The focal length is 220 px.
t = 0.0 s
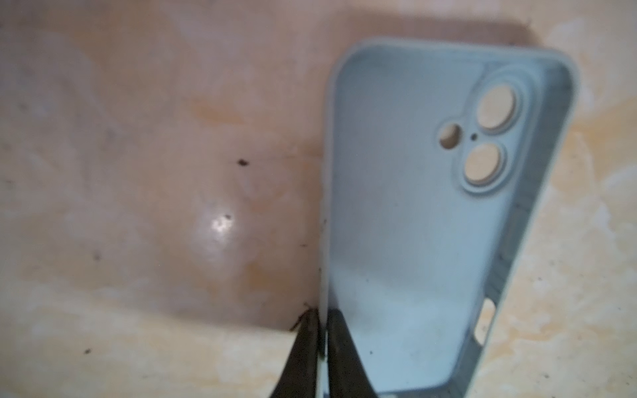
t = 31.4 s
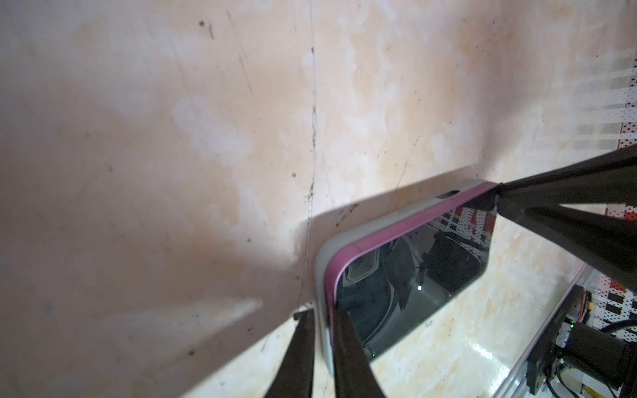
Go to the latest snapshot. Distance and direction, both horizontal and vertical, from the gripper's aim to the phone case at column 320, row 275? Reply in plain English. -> 0.000 meters to the left and 0.016 meters up in the gripper's frame.
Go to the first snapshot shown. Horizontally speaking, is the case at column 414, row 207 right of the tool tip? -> Yes.
